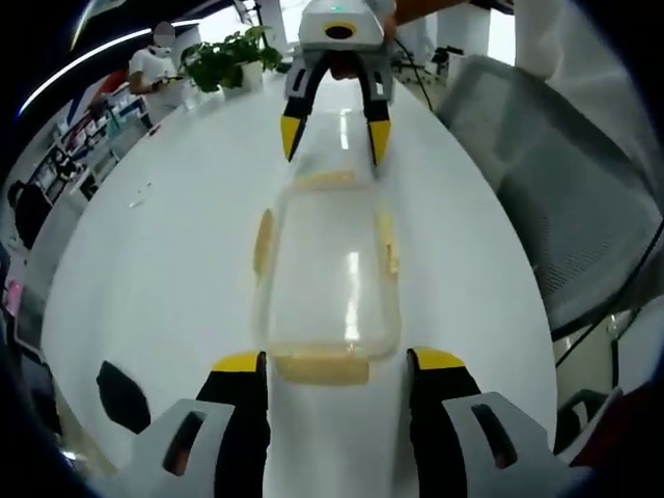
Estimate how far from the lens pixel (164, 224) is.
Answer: 244 millimeters
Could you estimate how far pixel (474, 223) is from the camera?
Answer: 201 millimeters
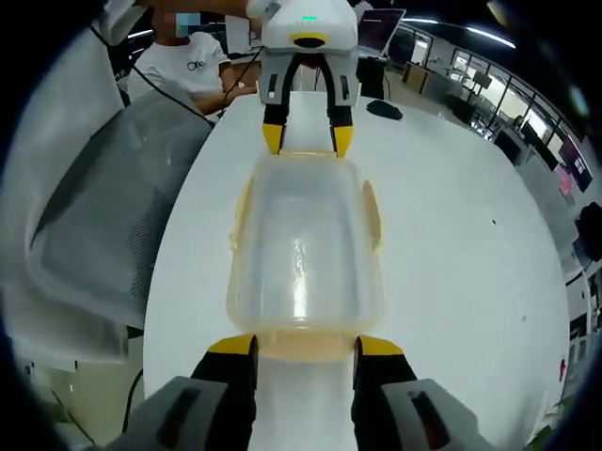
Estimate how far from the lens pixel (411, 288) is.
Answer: 204 millimeters
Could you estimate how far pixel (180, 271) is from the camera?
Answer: 207 millimeters
